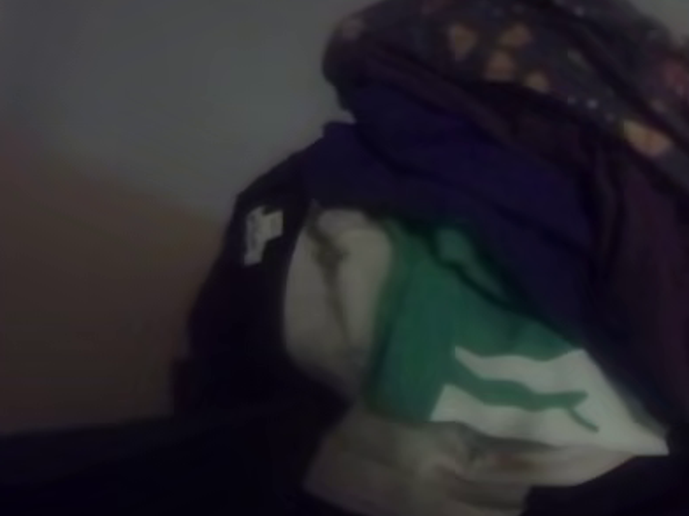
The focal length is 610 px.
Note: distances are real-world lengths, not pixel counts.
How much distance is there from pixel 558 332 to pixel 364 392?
3.02 inches

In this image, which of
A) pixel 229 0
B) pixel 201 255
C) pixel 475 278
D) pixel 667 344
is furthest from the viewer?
pixel 229 0

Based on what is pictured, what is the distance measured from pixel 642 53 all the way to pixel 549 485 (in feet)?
0.581

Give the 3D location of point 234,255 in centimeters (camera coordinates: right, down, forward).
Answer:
(-5.9, -0.1, 31.6)

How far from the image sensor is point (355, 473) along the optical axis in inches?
7.93

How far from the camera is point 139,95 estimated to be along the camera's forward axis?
0.653 m

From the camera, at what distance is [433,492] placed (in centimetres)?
19.8

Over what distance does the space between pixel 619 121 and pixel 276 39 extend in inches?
19.38

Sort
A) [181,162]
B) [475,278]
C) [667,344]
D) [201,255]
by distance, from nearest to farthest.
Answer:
[667,344] → [475,278] → [201,255] → [181,162]

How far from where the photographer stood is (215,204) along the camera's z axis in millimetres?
697

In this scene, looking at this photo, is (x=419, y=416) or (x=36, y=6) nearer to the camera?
(x=419, y=416)

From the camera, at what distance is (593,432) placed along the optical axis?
8.01 inches

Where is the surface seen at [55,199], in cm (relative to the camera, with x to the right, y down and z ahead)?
(-26.2, -5.1, 49.3)

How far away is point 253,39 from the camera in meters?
0.625

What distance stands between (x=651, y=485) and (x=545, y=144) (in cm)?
15.7

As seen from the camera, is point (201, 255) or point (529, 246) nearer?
point (529, 246)

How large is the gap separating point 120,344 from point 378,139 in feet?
0.716

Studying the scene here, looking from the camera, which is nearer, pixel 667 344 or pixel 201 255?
pixel 667 344

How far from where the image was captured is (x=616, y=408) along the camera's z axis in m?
0.208

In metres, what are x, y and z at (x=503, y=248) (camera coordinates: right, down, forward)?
(0.058, -0.004, 0.217)

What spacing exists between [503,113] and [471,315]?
0.259 feet

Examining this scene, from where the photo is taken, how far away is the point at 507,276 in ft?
0.731

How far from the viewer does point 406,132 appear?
22.6 cm
